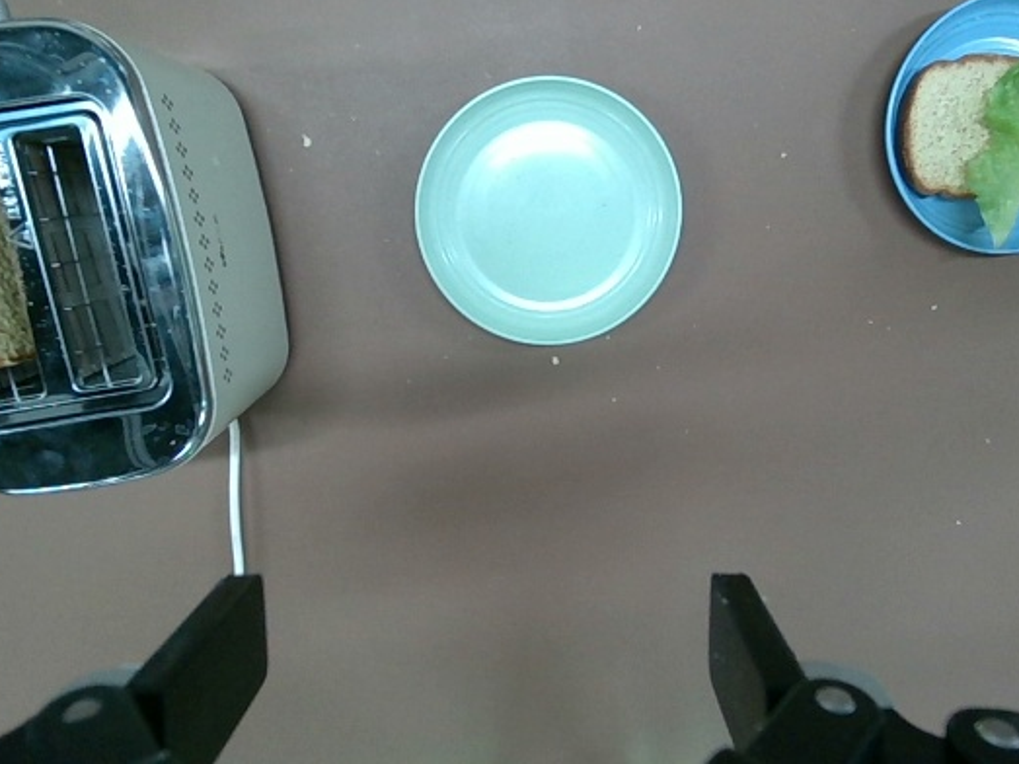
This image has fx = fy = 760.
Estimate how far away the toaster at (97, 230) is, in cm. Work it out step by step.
Actual span ≈ 24.3 cm
Opposite edges: (92, 28), (104, 484)
Span in the image = √((104 - 92)² + (484 - 28)²) = 456 px
Distance from the camera = focal length × actual span / span in the image = 760 × 24.3 / 456 = 40.5 cm
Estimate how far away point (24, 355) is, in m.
0.407
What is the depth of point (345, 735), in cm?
64.3
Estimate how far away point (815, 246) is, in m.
0.600
